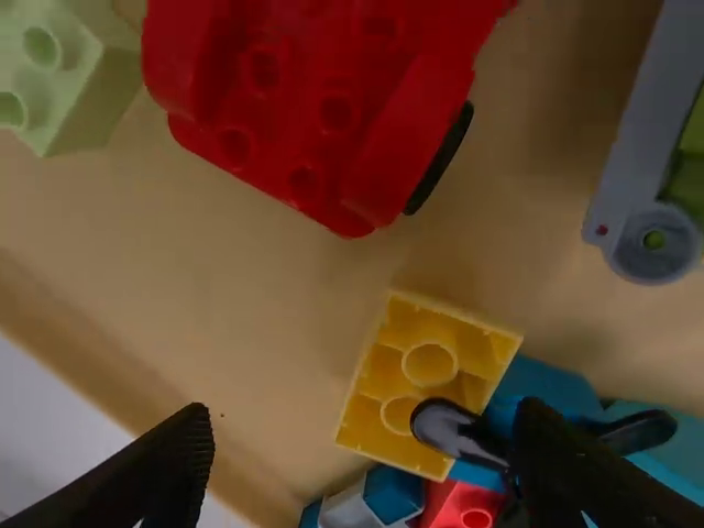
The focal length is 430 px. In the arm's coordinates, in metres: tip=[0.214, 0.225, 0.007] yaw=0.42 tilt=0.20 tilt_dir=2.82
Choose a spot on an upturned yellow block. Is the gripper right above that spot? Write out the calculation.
Upturned yellow block: at (374, 402)
Going straight down, the gripper lands at: (371, 387)
Gap right in the image ≈ 0.001 m
Gap up in the image ≈ -0.007 m
Image right, in the arm's axes = (cos(yaw), sin(yaw)) = (cos(0.42), sin(0.42)) = (0.913, 0.408)
Image up, in the arm's axes = (-sin(yaw), cos(yaw)) = (-0.408, 0.913)
Move = gap right × image right + gap up × image up = 0.001 × (0.913, 0.408) + (-0.007) × (-0.408, 0.913) = (0.004, -0.006) m
Goal = tip + move = (0.214, 0.225) + (0.004, -0.006) = (0.218, 0.219) m
Length of the move = √(0.004² + (-0.006)²) = 0.007 m
Lined up (within 0.02 m)? 0.007 < 0.02, so yes
